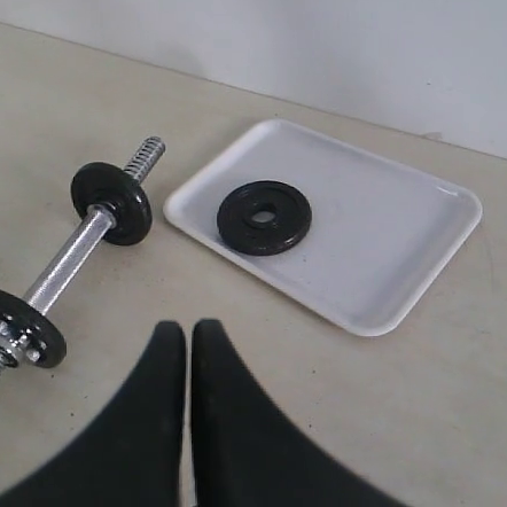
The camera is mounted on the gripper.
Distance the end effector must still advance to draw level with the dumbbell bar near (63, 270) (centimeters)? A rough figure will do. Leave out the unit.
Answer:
34
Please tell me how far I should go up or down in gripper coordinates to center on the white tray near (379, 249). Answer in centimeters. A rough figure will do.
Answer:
15 down
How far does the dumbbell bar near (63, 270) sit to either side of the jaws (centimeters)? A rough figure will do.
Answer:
11 left
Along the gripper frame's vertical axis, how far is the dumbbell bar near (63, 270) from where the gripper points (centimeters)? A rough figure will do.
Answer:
15 down
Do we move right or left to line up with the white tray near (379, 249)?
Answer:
right
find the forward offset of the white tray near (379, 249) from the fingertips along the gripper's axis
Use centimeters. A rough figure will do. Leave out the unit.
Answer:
37
